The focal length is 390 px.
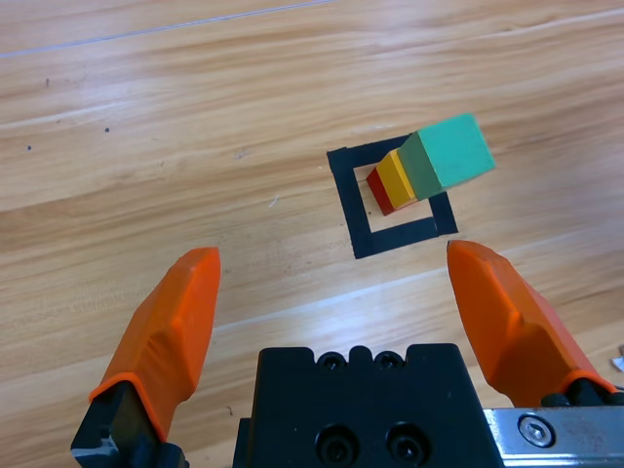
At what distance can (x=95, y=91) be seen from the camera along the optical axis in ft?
1.13

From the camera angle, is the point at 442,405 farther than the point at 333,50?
No

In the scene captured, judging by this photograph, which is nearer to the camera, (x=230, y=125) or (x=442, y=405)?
(x=442, y=405)

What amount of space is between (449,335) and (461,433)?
30.1cm

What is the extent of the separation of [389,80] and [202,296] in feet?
1.08

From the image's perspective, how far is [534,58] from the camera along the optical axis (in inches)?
15.47

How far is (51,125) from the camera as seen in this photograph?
1.106 ft

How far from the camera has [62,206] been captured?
0.33 metres

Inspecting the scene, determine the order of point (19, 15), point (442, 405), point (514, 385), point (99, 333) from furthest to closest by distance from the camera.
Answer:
1. point (19, 15)
2. point (99, 333)
3. point (514, 385)
4. point (442, 405)

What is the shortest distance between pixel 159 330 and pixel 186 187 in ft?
0.88

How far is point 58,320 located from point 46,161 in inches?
5.44

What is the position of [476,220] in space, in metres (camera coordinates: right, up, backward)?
(0.156, 0.015, -0.361)

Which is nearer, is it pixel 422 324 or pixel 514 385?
pixel 514 385

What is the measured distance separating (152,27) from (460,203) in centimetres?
33.5

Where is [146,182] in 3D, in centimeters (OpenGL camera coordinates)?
(-14.5, 4.8, -33.7)

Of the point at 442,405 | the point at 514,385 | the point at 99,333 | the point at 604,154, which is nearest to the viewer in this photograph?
the point at 442,405

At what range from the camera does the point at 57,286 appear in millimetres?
317

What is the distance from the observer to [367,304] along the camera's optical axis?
0.34m

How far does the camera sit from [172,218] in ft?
1.10

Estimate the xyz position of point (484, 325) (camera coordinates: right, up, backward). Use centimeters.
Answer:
(5.0, -2.6, -11.1)

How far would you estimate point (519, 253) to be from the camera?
1.182ft

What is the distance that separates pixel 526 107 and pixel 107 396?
0.43 meters

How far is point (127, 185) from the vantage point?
13.20 inches
